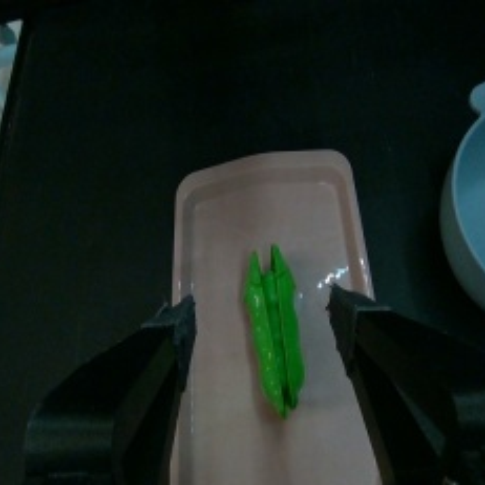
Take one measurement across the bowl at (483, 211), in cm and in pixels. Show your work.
Actual span ≈ 16.6 cm
Edge pixels: (476, 87), (476, 303)
Span in pixels = 303 - 87 = 216 px
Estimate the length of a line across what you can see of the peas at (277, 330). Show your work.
Actual span ≈ 3.1 cm
Edge pixels: (253, 333), (299, 328)
Span in pixels = sqrt((299 - 253)^2 + (333 - 328)^2) = 46 px
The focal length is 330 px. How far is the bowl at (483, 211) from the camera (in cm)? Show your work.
Depth = focal length * actual span / span in pixels = 330 * 16.6 / 216 = 25.4 cm
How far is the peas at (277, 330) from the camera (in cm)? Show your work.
Depth = focal length * actual span / span in pixels = 330 * 3.1 / 46 = 22.2 cm
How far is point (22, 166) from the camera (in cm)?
31.3
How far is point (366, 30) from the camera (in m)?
0.326
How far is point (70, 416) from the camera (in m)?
0.071
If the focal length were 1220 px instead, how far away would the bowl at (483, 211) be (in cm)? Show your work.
Depth = focal length * actual span / span in pixels = 1220 * 16.6 / 216 = 93.8 cm
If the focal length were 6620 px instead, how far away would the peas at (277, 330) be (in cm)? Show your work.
Depth = focal length * actual span / span in pixels = 6620 * 3.1 / 46 = 446.1 cm
